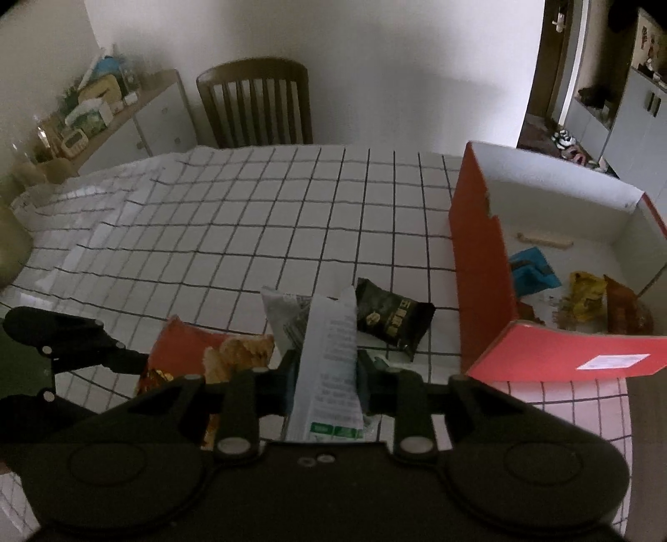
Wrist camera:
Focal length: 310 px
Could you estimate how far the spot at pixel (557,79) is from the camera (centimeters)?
167.6 cm
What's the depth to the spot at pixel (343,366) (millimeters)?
124 mm
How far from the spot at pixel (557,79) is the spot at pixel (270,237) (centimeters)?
299.9 cm
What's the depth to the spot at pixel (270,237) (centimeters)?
35.6 cm
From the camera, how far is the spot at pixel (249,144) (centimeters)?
110.3 cm
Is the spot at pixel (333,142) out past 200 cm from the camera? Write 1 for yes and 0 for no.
0
